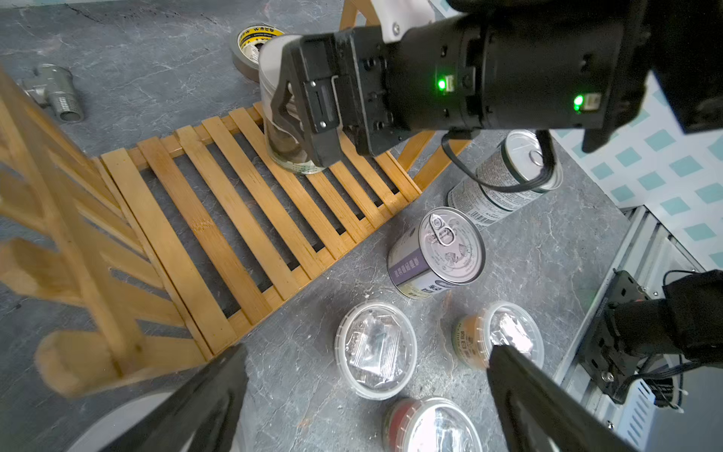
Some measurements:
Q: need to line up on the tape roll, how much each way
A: Move 6.7 in to the left and 5.6 in up.
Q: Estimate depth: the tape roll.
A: It's roughly 14.6 in from the lens.
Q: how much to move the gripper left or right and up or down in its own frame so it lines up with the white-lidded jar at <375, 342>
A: The sideways and vertical offset from the gripper's axis to the white-lidded jar at <375, 342> is 0.3 in to the right and 3.6 in down.
